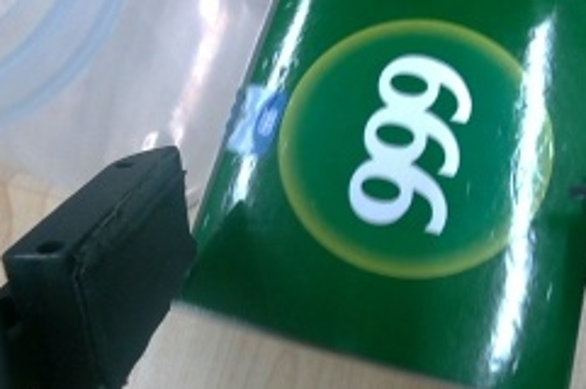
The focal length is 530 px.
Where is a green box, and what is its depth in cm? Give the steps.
Pixel: (412, 215)
Endpoints: (228, 132), (581, 201)
Size in the image = sqrt((581 - 228)**2 + (201 - 132)**2) = 360 px
Physical size ~ 6.5 cm
Distance = focal length * physical size / size in the image = 530 * 6.5 / 360 = 9.6 cm
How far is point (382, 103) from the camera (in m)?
0.097
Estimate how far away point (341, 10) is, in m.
0.103
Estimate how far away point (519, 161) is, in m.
0.094
